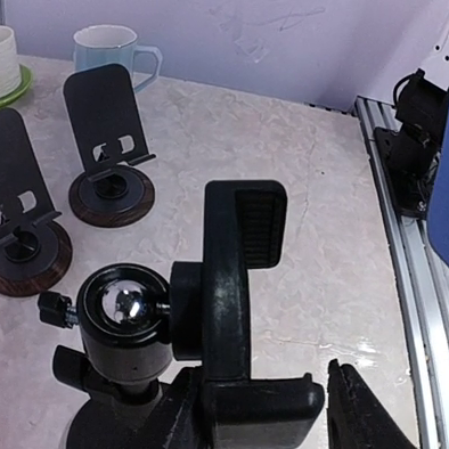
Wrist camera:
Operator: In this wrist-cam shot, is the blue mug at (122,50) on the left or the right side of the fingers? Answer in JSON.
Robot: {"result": "left"}
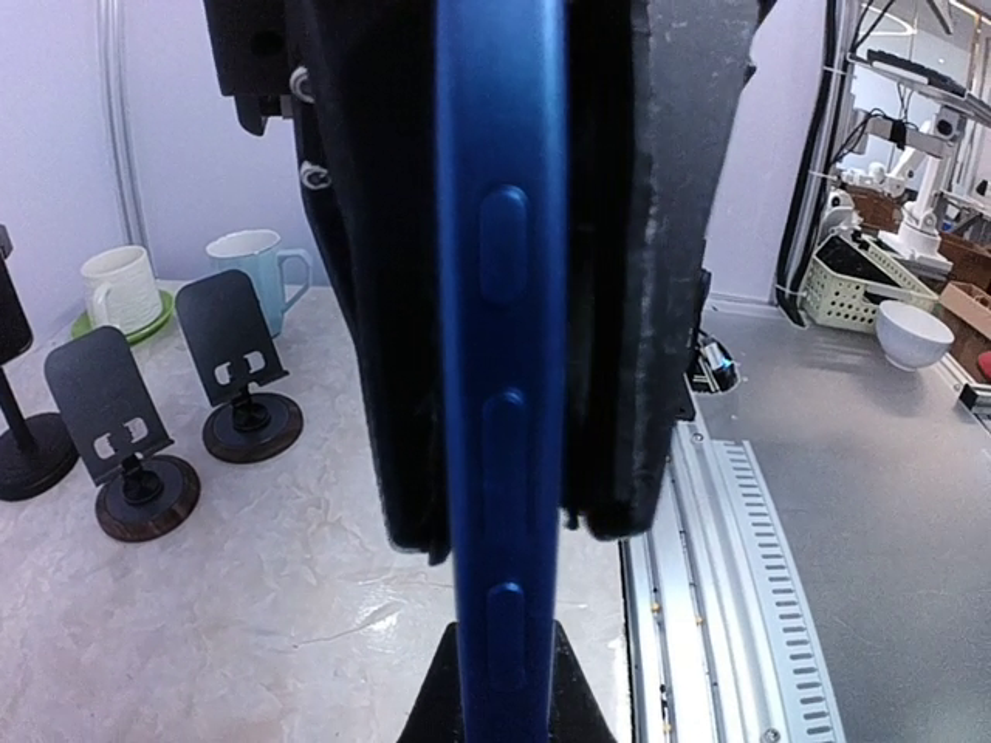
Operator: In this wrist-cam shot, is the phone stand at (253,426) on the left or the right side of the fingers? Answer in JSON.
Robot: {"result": "left"}
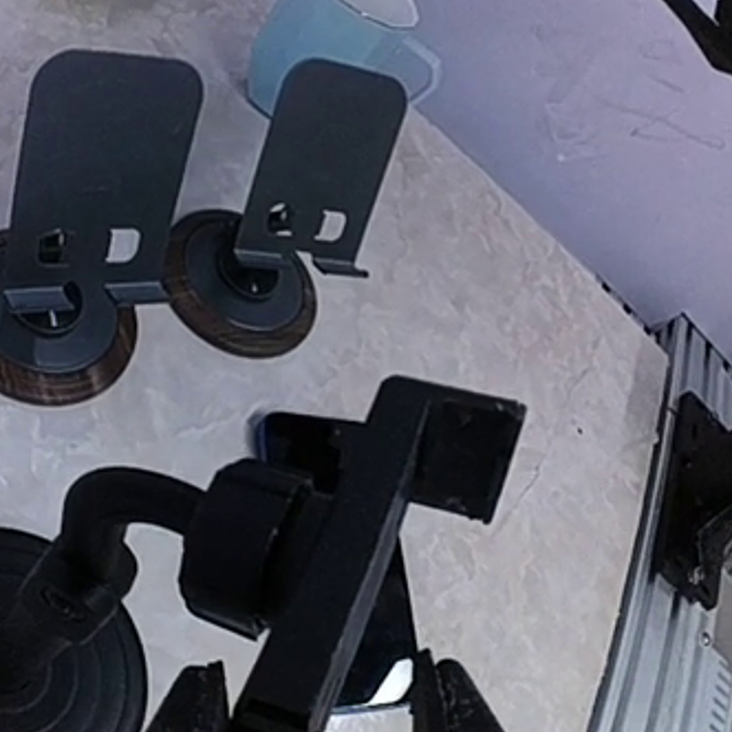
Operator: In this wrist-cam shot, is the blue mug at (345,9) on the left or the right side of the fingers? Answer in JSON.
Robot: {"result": "right"}
